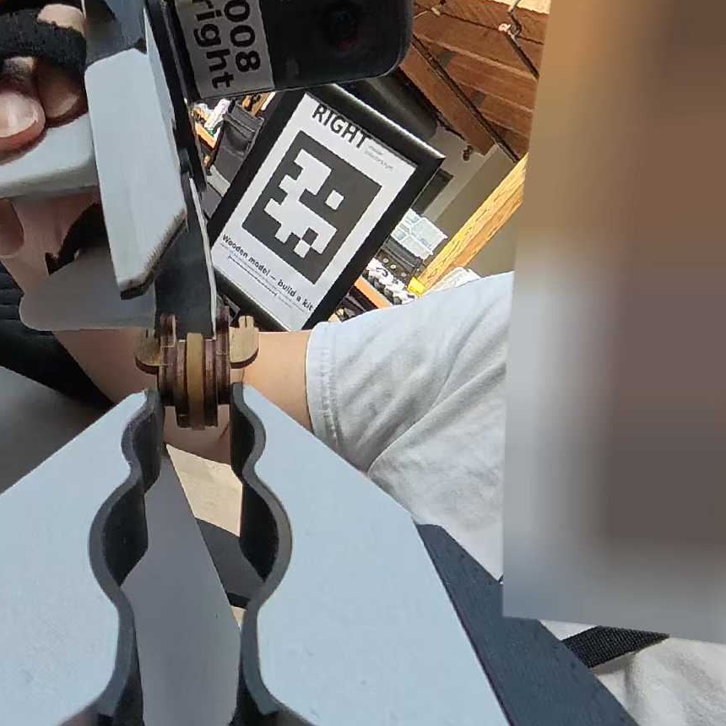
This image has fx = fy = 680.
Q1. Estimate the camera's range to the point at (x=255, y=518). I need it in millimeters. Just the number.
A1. 100

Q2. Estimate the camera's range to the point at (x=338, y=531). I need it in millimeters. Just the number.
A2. 94

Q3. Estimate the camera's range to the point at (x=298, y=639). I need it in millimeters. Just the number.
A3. 75

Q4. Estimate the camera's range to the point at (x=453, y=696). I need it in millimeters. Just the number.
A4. 72

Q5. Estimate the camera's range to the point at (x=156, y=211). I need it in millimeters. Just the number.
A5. 142

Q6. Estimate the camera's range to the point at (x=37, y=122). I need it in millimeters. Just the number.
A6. 164

